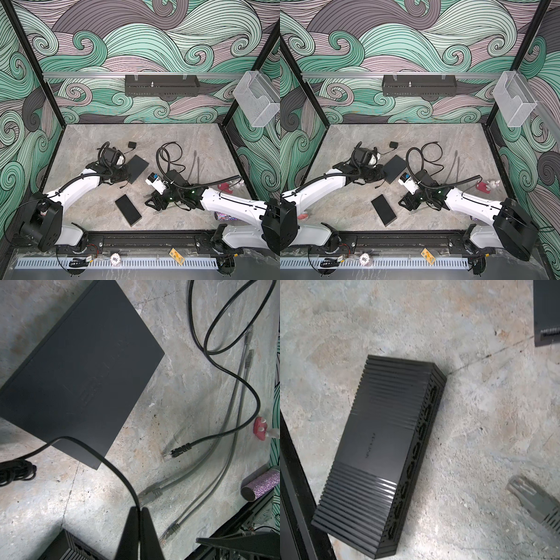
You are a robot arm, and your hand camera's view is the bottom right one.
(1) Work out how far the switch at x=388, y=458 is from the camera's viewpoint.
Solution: roughly 7.4 inches
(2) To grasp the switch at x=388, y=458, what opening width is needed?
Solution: roughly 2.8 inches
